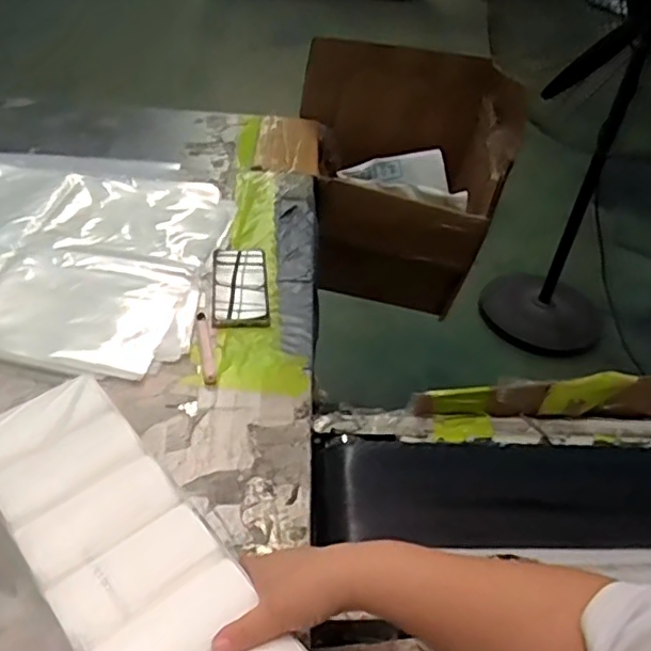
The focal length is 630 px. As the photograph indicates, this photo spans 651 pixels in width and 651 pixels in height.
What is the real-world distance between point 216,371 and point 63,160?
0.569m

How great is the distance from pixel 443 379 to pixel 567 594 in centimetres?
146.7

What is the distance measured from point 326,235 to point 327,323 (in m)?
0.662

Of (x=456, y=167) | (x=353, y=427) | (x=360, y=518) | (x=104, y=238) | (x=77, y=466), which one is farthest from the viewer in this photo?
(x=456, y=167)

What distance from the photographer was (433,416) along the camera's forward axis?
2.438 feet

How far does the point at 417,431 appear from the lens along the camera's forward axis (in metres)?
0.731

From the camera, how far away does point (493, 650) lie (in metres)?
0.403

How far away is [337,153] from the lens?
131.3cm

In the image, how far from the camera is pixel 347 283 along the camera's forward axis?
1.322 m

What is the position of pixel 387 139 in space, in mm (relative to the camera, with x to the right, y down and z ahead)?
(125, -374, 1274)

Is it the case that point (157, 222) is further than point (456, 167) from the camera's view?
No

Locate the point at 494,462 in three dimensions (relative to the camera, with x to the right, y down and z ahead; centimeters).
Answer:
(18.9, 15.4, 71.0)

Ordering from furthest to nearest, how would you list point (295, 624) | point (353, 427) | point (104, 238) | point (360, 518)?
1. point (104, 238)
2. point (353, 427)
3. point (360, 518)
4. point (295, 624)

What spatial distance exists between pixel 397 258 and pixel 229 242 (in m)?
0.417

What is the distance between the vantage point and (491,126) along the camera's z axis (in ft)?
3.956

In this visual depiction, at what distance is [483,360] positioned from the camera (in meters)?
1.918

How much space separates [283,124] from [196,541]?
92.5cm

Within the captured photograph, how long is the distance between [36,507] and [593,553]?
524 millimetres

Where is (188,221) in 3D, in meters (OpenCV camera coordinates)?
(-0.217, -0.165, 1.002)

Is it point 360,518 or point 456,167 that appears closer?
point 360,518

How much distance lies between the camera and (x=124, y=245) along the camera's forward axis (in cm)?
94.4

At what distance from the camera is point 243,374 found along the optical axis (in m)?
0.767

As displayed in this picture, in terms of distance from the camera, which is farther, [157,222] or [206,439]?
[157,222]
